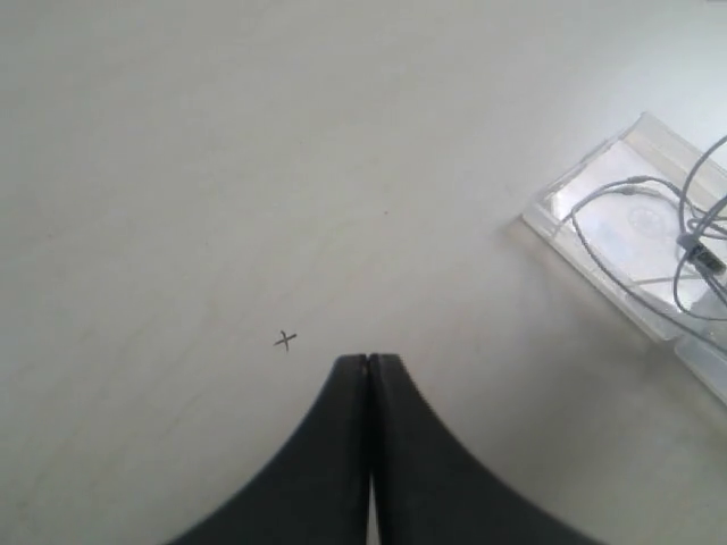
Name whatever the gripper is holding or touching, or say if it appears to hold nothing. Nothing visible
is the small pencilled cross at 285,340 more distant from the lens than the case at 545,225
Return a boolean. false
What's the depth of the point at 102,30 in this frame, in cm? Leave out the unit. 31.6
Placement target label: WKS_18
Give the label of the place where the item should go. WKS_18
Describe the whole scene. A pale, mostly bare surface fills the view, with a small dark cross marked on it. Clear plastic containers with grey cables lying in and over them sit at the right edge. The dark tips of the gripper come in from the bottom.
Compute the depth of the point at 100,128 in camera coordinates. Measure in cm. Leave out the unit. 28.1
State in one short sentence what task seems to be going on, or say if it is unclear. The task is unclear, though the gripper is positioned over a surface near a marked cross.
